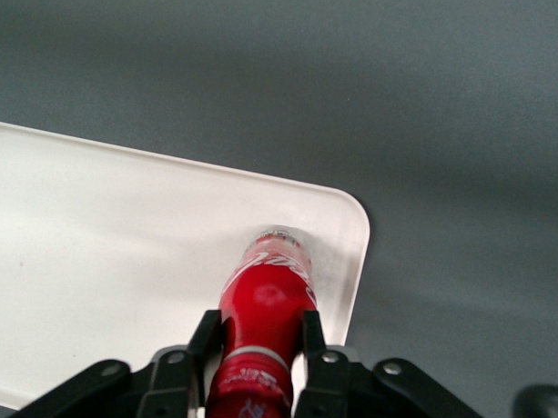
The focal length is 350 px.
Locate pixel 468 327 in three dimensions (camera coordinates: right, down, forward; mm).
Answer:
(158, 100, 291)

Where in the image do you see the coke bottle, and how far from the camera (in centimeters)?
[266, 327], 14.1 centimeters

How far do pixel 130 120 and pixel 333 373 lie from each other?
0.28 metres

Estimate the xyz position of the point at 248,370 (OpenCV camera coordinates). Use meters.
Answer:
(-0.010, 0.054, 0.116)

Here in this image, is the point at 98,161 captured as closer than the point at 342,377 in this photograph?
No

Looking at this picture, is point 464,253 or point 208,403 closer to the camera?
point 208,403

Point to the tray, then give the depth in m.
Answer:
(101, 255), 0.319 m

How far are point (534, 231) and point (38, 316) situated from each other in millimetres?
446

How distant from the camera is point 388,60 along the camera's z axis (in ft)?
0.92

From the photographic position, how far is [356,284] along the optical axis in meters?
0.29

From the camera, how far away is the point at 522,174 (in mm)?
277

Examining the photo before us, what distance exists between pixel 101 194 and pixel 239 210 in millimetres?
127

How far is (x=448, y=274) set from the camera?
289mm

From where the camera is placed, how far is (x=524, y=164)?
27.6 cm

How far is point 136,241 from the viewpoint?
0.31 metres

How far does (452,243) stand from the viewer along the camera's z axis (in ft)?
0.94

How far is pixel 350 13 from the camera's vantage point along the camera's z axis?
0.28m

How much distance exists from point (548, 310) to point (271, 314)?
0.866ft

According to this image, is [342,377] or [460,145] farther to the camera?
[460,145]
